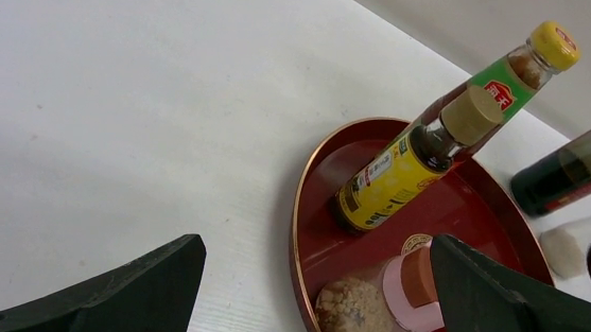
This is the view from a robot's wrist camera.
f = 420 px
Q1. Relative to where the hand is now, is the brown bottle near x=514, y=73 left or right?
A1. Right.

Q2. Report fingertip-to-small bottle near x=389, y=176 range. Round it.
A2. Roughly 15 cm.

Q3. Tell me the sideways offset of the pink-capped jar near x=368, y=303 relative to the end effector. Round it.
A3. Right: 3 cm.

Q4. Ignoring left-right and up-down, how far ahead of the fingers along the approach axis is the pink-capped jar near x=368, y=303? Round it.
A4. Roughly 3 cm.

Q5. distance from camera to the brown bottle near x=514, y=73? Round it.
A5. Roughly 27 cm.

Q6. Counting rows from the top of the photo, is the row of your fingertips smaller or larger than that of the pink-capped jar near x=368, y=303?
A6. Smaller.

